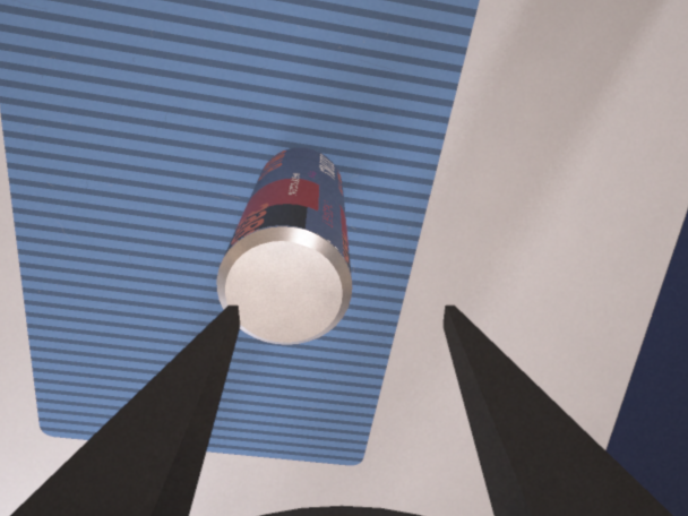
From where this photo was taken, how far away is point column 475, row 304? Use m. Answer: 0.350
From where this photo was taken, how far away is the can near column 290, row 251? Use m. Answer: 0.178
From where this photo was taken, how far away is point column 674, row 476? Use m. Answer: 1.696
